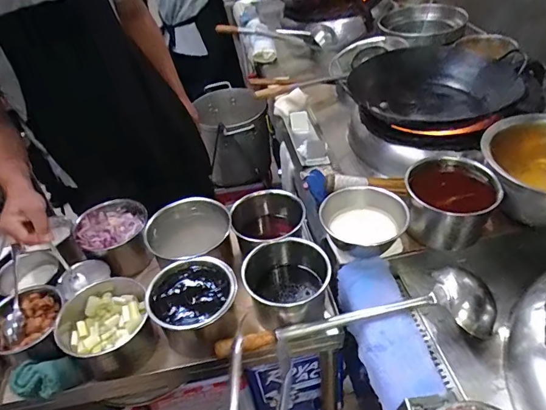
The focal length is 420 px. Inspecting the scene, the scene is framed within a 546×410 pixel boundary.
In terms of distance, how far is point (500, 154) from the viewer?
2.868 feet

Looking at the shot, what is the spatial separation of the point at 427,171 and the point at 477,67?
0.508 metres

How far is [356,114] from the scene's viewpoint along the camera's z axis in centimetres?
122.4

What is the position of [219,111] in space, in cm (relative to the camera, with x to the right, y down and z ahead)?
(-22.1, -39.1, 174.1)

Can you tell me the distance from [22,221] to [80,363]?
297mm

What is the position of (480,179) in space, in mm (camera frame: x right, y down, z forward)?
(395, -48, 795)

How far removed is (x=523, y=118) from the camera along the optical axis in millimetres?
863

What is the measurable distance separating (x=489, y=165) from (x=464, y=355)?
15.03 inches

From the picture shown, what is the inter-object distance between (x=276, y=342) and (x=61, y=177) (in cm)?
69.1

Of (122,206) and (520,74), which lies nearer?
(122,206)

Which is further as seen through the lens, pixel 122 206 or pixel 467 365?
pixel 122 206

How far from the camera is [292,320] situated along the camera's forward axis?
29.67 inches

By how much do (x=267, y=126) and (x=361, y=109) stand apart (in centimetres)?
44.5

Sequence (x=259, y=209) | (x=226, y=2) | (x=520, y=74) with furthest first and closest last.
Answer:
(x=226, y=2), (x=520, y=74), (x=259, y=209)

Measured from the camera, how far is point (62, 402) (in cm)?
72.4

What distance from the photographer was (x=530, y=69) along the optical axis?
1.106m

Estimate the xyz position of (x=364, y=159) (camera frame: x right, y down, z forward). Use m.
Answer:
(0.265, -0.133, 1.211)

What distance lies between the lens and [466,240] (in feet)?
2.703

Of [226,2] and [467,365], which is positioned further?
[226,2]

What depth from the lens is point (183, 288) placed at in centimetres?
76.0

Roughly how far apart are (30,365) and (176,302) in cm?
24.6

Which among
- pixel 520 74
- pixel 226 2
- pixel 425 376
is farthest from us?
pixel 226 2

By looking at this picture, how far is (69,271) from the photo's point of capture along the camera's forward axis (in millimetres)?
831
